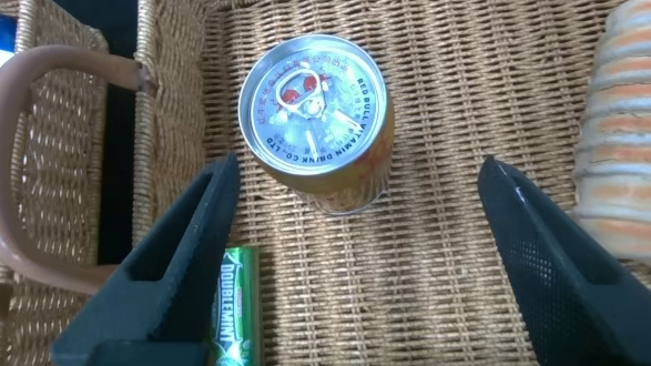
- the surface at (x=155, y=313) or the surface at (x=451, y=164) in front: the surface at (x=155, y=313)
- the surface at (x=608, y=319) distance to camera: 3in
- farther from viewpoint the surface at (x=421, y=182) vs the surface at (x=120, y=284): the surface at (x=421, y=182)
